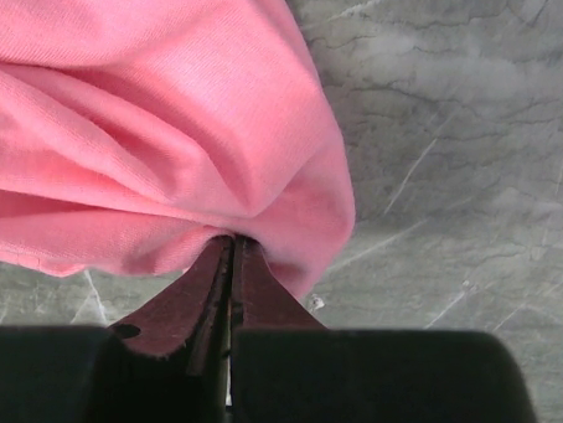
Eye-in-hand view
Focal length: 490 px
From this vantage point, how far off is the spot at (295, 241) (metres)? 0.158
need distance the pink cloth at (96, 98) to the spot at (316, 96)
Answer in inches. 2.5
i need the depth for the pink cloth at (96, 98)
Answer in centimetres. 13.5
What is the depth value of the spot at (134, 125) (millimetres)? 138
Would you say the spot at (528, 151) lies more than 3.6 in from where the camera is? Yes.
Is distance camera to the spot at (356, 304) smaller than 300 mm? Yes.
